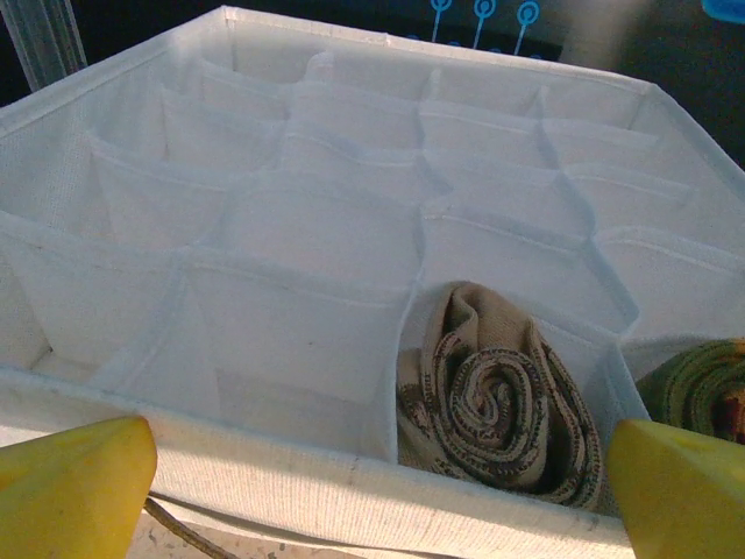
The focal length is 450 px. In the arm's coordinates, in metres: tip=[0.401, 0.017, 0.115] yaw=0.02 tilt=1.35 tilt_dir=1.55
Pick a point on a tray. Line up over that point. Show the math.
Tray: pixel (291, 495)
Spot straight below the gripper: (377, 448)
Offset right in the picture: about -0.017 m
Offset up in the picture: about -0.004 m
Picture right, in the arm's axes = (cos(yaw), sin(yaw)) = (cos(0.02), sin(0.02)) = (1.000, 0.020)
Picture up, in the arm's axes = (-sin(yaw), cos(yaw)) = (-0.020, 1.000)
Move = offset right * picture right + offset up * picture up = -0.017 * (1.000, 0.020) + (-0.004) * (-0.020, 1.000) = (-0.017, -0.004) m
New position = tip + move = (0.401, 0.017) + (-0.017, -0.004) = (0.384, 0.013) m
Distance to move = sqrt((-0.017)^2 + (-0.004)^2) = 0.017 m
Lined up before the move (within 0.02 m)? 0.017 < 0.02, so yes
